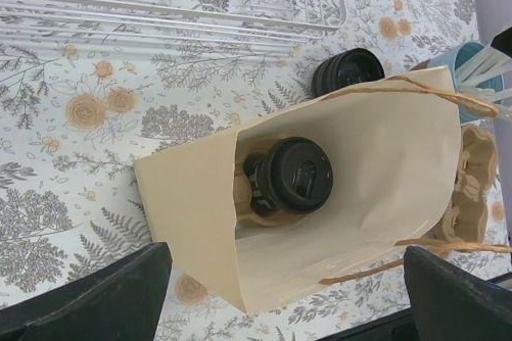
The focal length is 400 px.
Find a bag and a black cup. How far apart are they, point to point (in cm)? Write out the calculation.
Bag: at (389, 138), depth ≈ 40.1 cm
Black cup: at (355, 66), depth ≈ 55.1 cm
Difference in the image plane ≈ 12.4 cm
Depth difference = 55.1 − 40.1 = 15.0 cm
Total distance = √(difference in the image plane² + depth difference²) = √(12.4² + 15.0²) = 19.5 cm
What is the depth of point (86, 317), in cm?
8.9
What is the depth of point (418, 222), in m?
0.336
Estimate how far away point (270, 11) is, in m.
0.572
